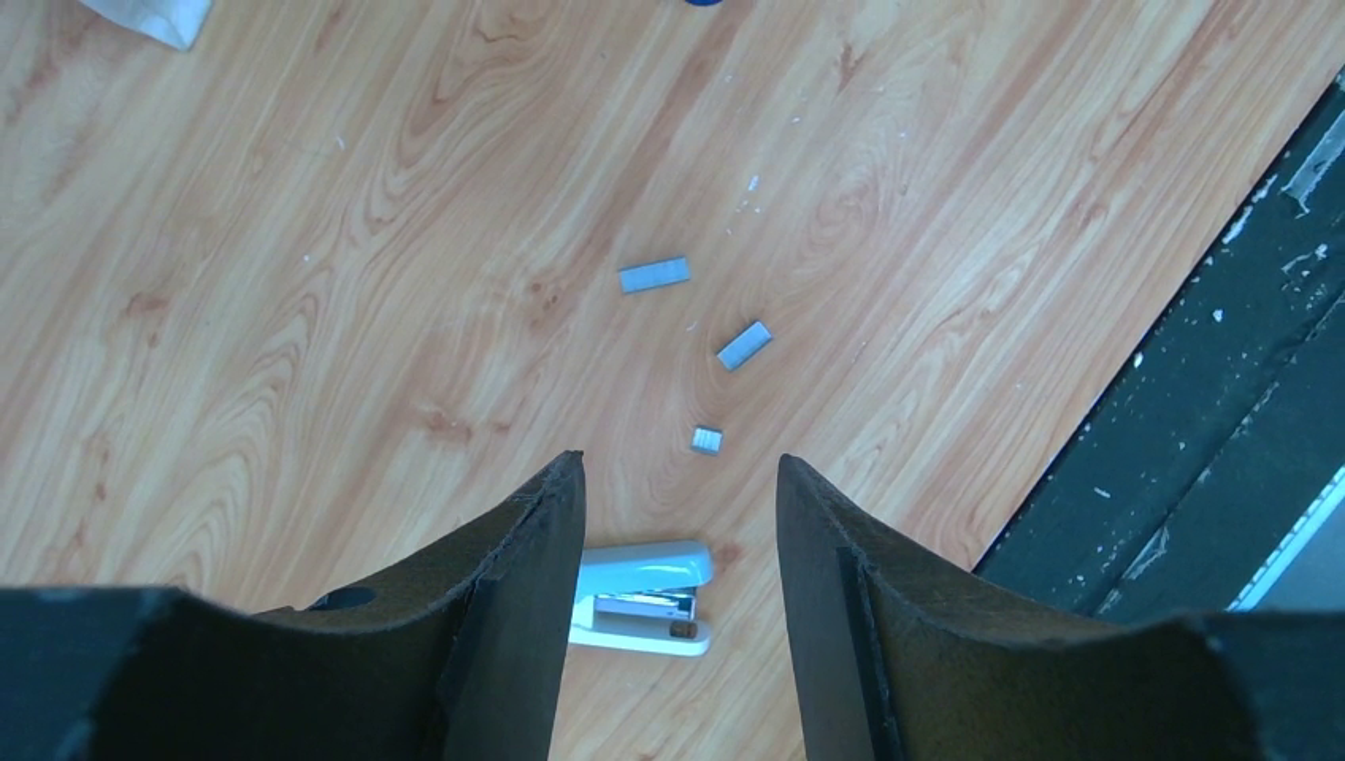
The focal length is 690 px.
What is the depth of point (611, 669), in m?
0.388
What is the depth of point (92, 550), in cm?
39.7
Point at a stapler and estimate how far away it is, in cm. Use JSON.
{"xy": [636, 585], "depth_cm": 35.0}
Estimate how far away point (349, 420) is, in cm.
37.9
